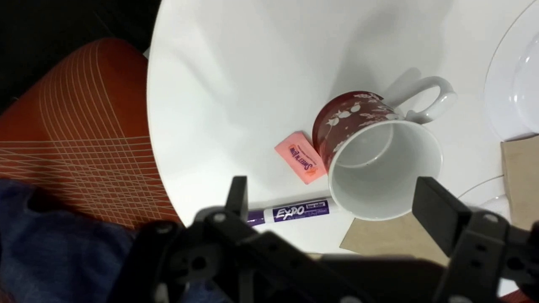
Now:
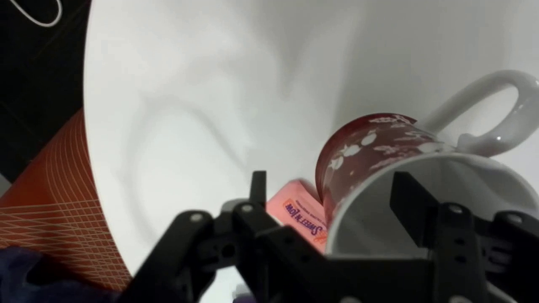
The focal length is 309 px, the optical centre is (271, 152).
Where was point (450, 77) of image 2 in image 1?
[407, 71]
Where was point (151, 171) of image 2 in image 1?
[195, 117]
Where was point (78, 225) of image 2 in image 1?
[73, 162]
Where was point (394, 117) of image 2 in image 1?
[369, 94]
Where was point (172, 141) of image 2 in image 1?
[215, 97]
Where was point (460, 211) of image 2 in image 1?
on the gripper
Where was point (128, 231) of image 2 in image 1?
[171, 160]
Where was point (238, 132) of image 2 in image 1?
[263, 95]
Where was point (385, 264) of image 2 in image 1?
on the gripper
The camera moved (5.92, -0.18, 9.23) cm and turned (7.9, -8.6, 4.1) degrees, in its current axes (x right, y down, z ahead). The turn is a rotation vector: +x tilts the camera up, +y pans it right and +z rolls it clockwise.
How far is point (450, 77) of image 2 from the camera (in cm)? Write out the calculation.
In image 1: (407, 71)
Lens distortion: small
Corrected for the turn = (407, 71) rotated by (-7.9, 8.6, -4.1) degrees = (456, 99)
Parallax in y = 99 - 77 = 22 px
Pixels from centre = 99 - 152 = -53 px
Depth = (focal length * move down - pixels from centre * move ahead) / parallax = (309 * (-0.18) - (-53) * 9.23) / 22 = (-55.62 - (-489.19)) / 22 = 433.57 / 22 = 19.7 cm
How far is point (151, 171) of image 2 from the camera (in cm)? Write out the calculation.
In image 1: (195, 117)
Lens distortion: small
Corrected for the turn = (195, 117) rotated by (-7.9, 8.6, -4.1) degrees = (242, 164)
Parallax in x = 242 - 151 = 91 px
Pixels from centre = 242 - 271 = -29 px
Depth = (focal length * move right - pixels from centre * move ahead) / parallax = (309 * 5.92 - (-29) * 9.23) / 91 = (1829.28 - (-267.67)) / 91 = 2096.95 / 91 = 23.0 cm
